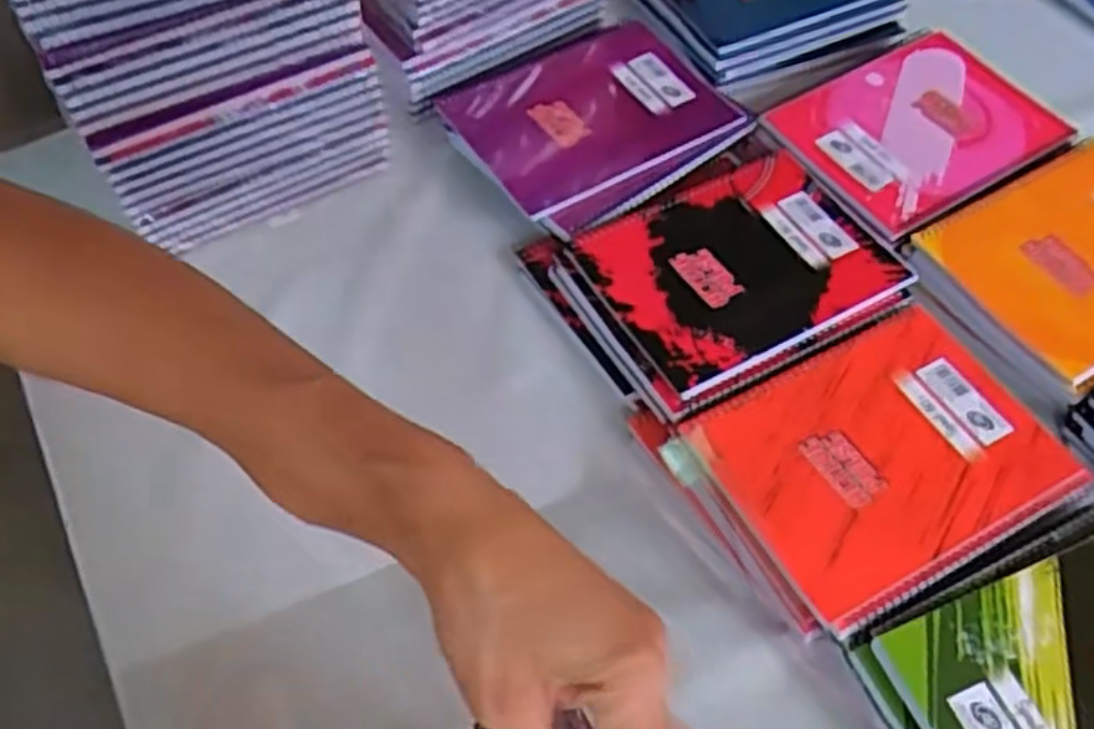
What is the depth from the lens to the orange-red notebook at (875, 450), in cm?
53.1
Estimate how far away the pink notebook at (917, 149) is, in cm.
68.5
